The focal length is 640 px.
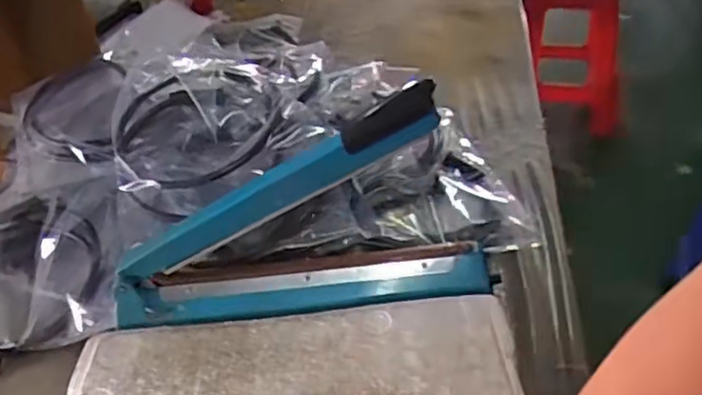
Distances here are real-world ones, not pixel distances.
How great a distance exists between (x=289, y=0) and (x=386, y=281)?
1.308 meters

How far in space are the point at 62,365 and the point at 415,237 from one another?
42.0 centimetres

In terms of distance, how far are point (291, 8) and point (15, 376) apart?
1.351 metres

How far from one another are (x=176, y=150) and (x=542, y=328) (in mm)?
447

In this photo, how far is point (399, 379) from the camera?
0.551 m

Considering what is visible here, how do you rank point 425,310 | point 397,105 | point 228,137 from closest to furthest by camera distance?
1. point 397,105
2. point 425,310
3. point 228,137

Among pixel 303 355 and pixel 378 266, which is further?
pixel 378 266

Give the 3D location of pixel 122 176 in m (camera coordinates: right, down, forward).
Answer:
(-0.251, -0.023, 0.699)

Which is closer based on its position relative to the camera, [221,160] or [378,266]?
[378,266]

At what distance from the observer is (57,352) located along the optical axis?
2.290 feet

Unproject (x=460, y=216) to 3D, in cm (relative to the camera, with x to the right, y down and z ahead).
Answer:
(13.7, 2.4, 79.3)

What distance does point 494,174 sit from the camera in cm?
87.5

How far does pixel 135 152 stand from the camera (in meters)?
0.729

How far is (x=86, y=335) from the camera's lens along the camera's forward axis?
689 mm

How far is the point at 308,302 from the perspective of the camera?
643mm

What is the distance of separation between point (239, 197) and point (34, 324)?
0.315 metres

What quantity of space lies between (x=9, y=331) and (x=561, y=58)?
231.9 cm

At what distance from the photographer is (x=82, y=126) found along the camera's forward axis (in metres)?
0.826

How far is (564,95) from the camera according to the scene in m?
2.344

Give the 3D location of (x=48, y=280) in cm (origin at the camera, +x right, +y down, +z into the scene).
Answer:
(-35.6, 9.8, 75.1)

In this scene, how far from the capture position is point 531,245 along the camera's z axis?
75.7cm

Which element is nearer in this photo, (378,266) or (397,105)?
(397,105)

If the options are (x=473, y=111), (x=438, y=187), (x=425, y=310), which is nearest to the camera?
(x=425, y=310)
